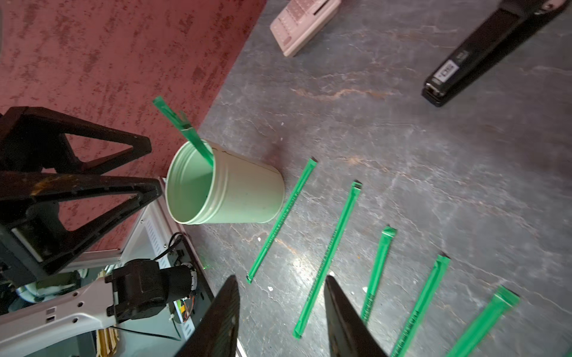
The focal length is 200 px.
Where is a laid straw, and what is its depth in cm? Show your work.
Pixel: (310, 165)
Edge pixels: (247, 281), (314, 159)
Apparent size = sqrt((314 - 247)^2 + (281 - 159)^2) = 139 px
Real size ≈ 23.8 cm
Distance from the camera = focal length * real size / apparent size = 200 * 23.8 / 139 = 34.2 cm
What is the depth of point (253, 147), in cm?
42.5
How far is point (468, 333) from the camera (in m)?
0.210
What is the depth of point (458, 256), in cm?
22.6
